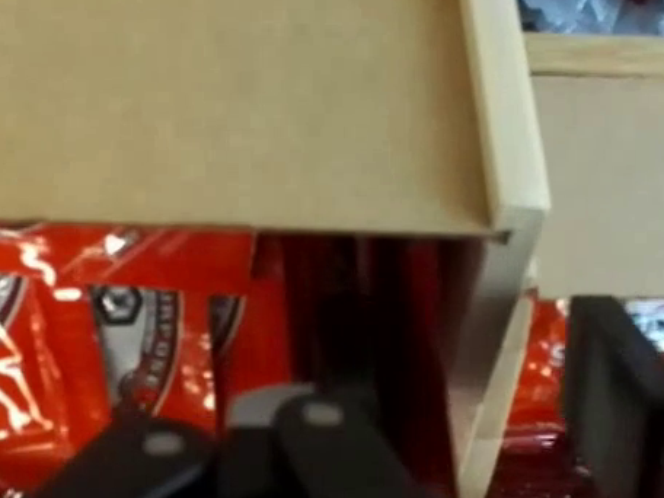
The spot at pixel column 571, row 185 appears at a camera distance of one hundred ninety-one millimetres.
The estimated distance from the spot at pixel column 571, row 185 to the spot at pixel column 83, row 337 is eighty-eight millimetres.
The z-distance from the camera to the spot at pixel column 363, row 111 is one hundred sixty millimetres.
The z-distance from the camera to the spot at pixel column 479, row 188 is one hundred fifty-nine millimetres.
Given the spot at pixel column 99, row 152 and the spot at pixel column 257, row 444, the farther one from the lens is the spot at pixel column 99, row 152.
